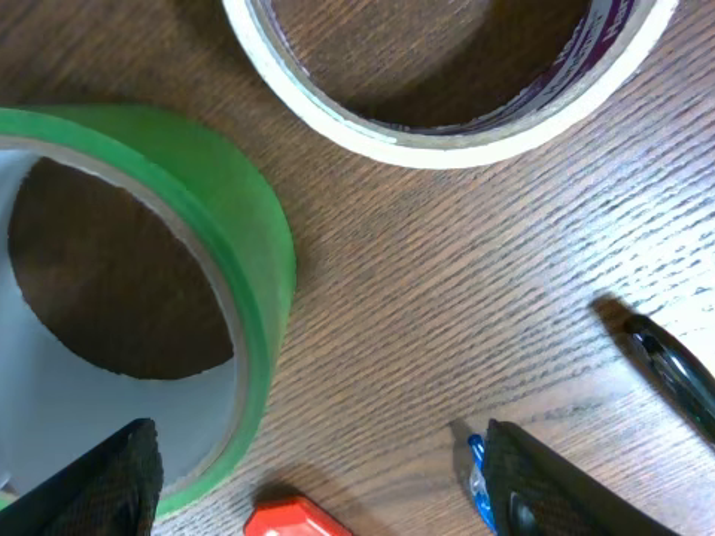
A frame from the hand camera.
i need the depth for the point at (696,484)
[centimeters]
The point at (696,484) sits about 16.5 centimeters away.
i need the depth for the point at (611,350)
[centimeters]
The point at (611,350) sits about 14.7 centimeters away.
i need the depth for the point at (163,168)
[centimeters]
The point at (163,168) sits about 7.8 centimeters away.
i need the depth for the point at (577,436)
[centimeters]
The point at (577,436) sits about 15.8 centimeters away.
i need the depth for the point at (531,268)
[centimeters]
The point at (531,268) sits about 13.7 centimeters away.
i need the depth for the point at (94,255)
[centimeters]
The point at (94,255) sits about 13.2 centimeters away.
